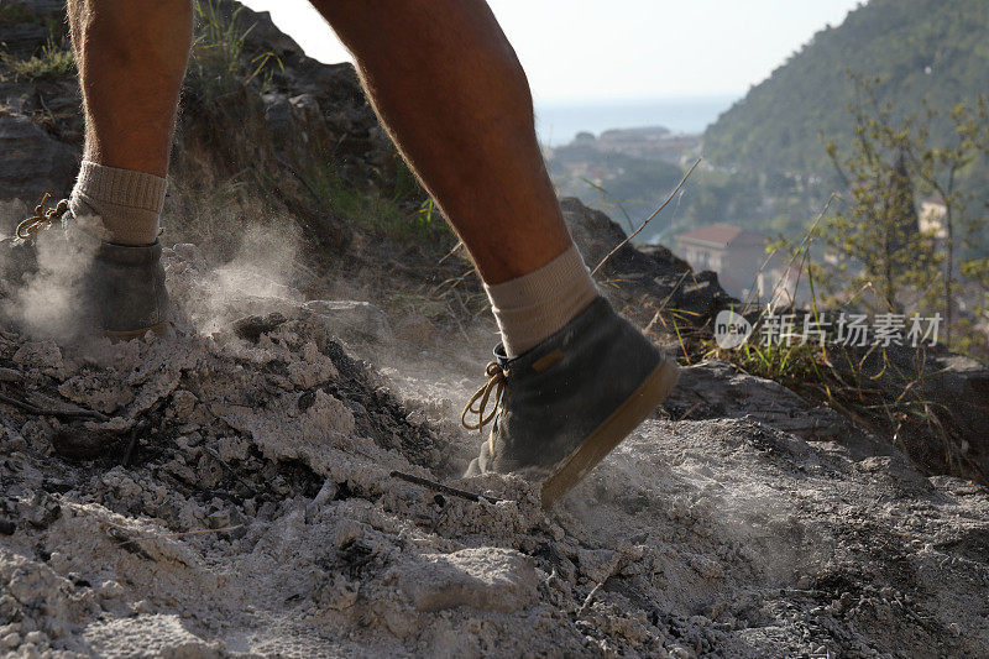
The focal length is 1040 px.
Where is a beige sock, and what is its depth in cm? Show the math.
Position in the image: (542, 301)
Endpoints: (501, 330), (586, 267)
Size in pixels = √((586 − 501)² + (330 − 267)²) = 106 px
Real size ≈ 9.3 cm
Depth = focal length × real size / size in pixels = 1040 × 9.3 / 106 = 91.2 cm
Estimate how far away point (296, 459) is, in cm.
95.1
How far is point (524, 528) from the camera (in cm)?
90.9
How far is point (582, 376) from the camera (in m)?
0.925
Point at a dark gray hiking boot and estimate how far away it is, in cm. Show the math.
Position in the image: (570, 399)
Endpoints: (466, 474), (652, 343)
Size in pixels = √((652 − 466)² + (474 − 343)²) = 228 px
Real size ≈ 20.4 cm
Depth = focal length × real size / size in pixels = 1040 × 20.4 / 228 = 93.1 cm
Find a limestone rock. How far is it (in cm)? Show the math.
Position in the image: (472, 580)
Endpoints: (399, 584), (537, 578)
Size in pixels = √((537 − 399)² + (584 − 578)²) = 138 px
Real size ≈ 10.5 cm
Depth = focal length × real size / size in pixels = 1040 × 10.5 / 138 = 79.1 cm
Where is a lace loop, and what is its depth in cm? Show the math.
Position in the image: (485, 397)
Endpoints: (470, 429), (500, 365)
Size in pixels = √((500 − 470)² + (429 − 365)²) = 71 px
Real size ≈ 7.0 cm
Depth = focal length × real size / size in pixels = 1040 × 7.0 / 71 = 102.5 cm
